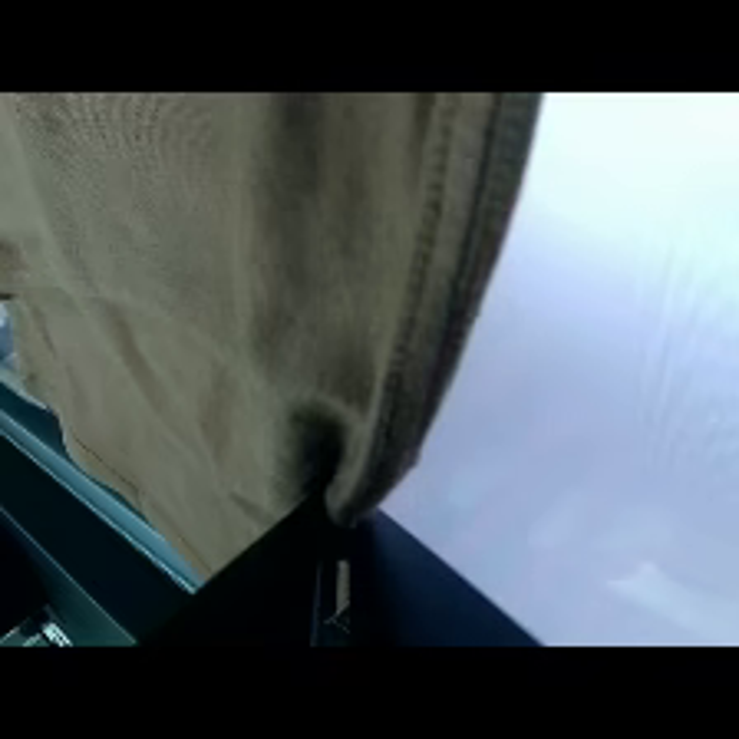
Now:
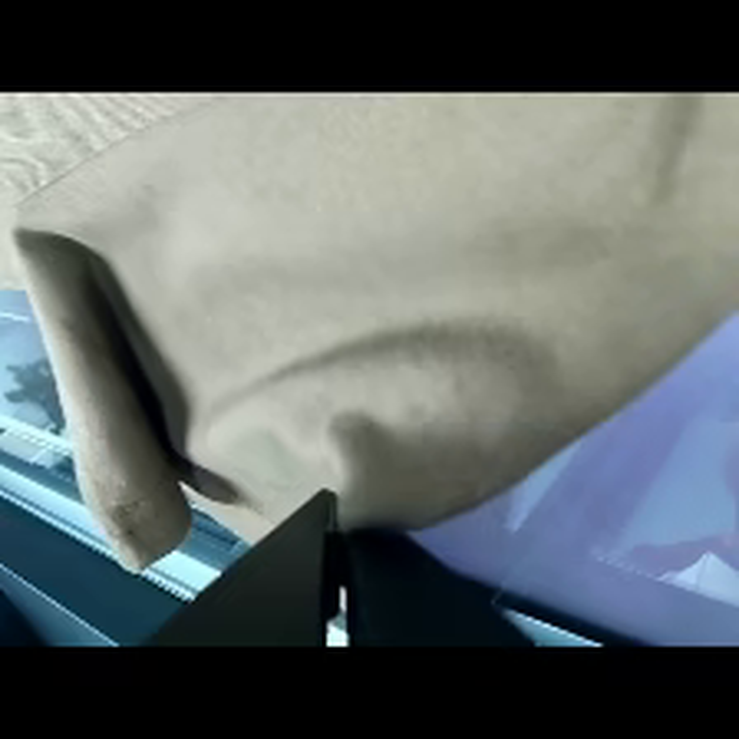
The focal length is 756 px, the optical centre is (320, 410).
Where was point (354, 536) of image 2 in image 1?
on the gripper
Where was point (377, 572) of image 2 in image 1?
on the gripper
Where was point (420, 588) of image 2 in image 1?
on the gripper
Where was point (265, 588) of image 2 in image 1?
on the gripper
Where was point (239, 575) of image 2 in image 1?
on the gripper
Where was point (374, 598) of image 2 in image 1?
on the gripper
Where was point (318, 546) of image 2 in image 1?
on the gripper
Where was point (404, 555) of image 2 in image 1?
on the gripper
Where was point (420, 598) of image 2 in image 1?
on the gripper
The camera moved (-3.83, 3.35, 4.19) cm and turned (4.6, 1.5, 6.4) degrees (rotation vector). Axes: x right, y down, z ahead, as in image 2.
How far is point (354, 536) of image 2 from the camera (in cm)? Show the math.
In image 1: it moves with the camera, so can't triangulate
Estimated depth ≈ 13.9 cm
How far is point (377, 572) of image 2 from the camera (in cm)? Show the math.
In image 1: it moves with the camera, so can't triangulate
Estimated depth ≈ 12.1 cm
